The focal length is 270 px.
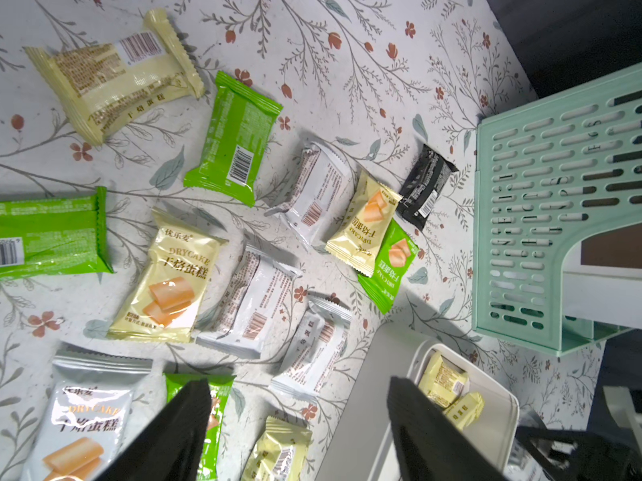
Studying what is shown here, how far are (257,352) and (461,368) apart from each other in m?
0.254

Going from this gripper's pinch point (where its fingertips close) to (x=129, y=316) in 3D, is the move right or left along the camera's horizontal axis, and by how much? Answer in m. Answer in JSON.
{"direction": "left", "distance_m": 0.115}

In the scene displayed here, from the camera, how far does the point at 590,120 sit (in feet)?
0.951

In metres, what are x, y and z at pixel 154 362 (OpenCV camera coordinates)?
(-0.121, 0.083, 0.185)

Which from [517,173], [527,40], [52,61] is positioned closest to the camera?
[52,61]

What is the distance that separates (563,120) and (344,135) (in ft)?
0.761

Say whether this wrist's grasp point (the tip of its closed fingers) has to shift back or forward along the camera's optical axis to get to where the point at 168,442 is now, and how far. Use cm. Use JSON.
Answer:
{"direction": "back", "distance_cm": 3.0}

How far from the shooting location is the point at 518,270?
0.338 metres

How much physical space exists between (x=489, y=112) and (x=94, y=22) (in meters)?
0.447

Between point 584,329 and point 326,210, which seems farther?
point 584,329

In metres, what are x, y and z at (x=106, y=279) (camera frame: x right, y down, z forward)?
(-0.145, 0.025, 0.168)

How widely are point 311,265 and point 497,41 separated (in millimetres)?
413

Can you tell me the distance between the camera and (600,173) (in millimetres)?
284

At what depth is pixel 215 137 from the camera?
0.189 metres

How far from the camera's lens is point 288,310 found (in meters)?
0.240

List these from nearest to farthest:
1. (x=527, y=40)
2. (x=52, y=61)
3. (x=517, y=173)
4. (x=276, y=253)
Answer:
(x=52, y=61) → (x=276, y=253) → (x=517, y=173) → (x=527, y=40)

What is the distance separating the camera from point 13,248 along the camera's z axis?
0.441ft

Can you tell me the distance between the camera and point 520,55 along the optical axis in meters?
0.452

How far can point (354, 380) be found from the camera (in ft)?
0.920

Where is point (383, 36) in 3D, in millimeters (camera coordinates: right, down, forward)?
(65, -204, 295)

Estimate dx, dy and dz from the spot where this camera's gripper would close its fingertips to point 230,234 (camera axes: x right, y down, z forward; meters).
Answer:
(-0.064, -0.055, 0.117)

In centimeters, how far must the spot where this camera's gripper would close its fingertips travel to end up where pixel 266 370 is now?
15.1

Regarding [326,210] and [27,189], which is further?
[326,210]

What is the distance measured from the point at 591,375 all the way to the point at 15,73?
90.6cm

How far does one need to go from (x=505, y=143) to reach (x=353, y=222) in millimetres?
238

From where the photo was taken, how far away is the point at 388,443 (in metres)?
0.229

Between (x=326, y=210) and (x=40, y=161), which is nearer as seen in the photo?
(x=40, y=161)
